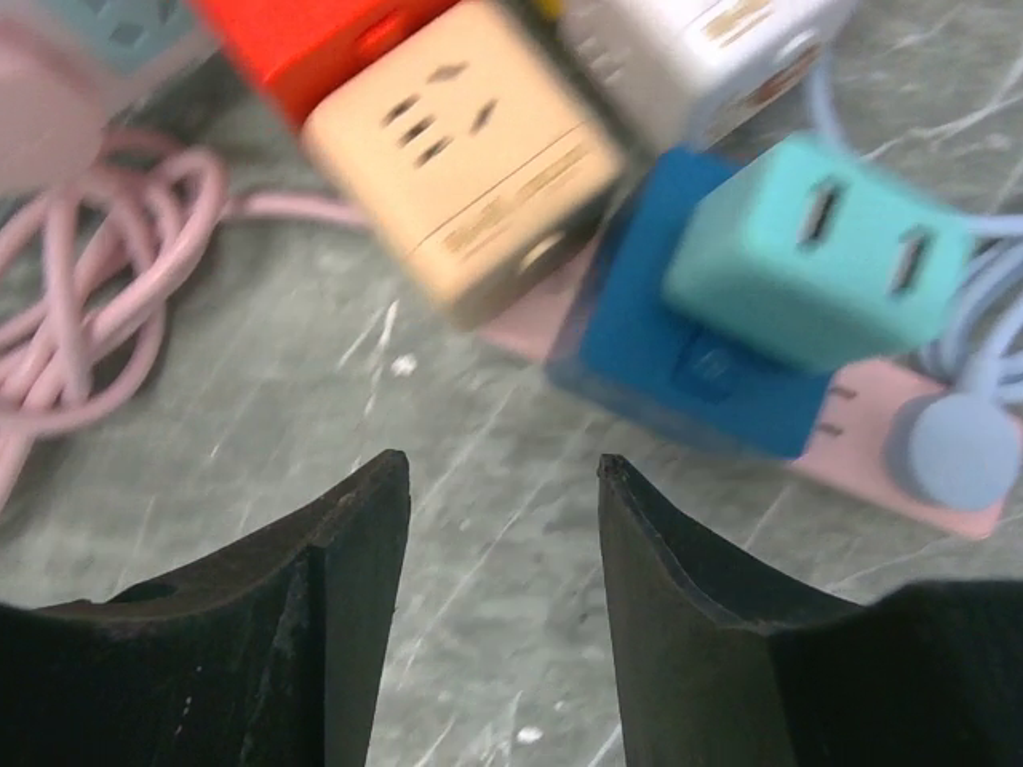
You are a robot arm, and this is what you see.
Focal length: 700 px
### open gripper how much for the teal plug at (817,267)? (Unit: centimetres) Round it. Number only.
5

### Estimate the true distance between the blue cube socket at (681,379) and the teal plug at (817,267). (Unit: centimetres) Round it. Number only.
5

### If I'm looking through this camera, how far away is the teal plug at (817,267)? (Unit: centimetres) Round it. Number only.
12

